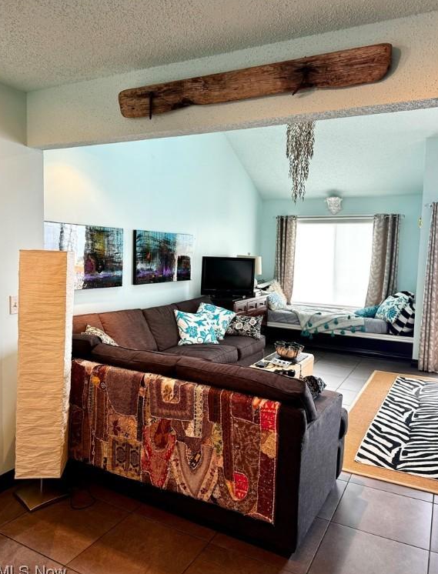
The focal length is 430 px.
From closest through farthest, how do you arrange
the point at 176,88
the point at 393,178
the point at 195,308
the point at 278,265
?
the point at 176,88 < the point at 195,308 < the point at 393,178 < the point at 278,265

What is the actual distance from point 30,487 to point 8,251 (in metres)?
1.42

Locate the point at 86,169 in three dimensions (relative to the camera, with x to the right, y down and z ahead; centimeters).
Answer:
(-117, -104, 382)

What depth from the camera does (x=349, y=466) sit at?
9.92 feet

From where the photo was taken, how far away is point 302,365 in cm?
413

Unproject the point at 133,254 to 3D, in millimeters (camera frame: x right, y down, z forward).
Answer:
(-889, -340, 4499)

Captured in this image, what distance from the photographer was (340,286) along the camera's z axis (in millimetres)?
7350

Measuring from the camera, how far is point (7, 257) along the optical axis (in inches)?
100

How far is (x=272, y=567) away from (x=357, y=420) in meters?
2.07

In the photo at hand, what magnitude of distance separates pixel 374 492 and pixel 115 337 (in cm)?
235

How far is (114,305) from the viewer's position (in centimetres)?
429

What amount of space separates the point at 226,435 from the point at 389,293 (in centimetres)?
527

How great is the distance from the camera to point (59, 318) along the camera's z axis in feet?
7.77

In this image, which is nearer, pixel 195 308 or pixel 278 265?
pixel 195 308

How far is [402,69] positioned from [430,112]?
3889 mm

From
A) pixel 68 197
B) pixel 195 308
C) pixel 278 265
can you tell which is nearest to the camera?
pixel 68 197

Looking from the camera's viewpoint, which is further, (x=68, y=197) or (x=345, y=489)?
(x=68, y=197)

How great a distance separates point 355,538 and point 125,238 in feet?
10.7

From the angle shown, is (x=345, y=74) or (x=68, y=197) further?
(x=68, y=197)

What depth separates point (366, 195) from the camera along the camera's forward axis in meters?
6.94

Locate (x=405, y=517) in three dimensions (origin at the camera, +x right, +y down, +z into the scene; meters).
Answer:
(1.06, 1.31, 2.45)

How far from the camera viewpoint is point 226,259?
5932 mm

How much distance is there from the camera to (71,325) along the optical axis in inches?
98.1
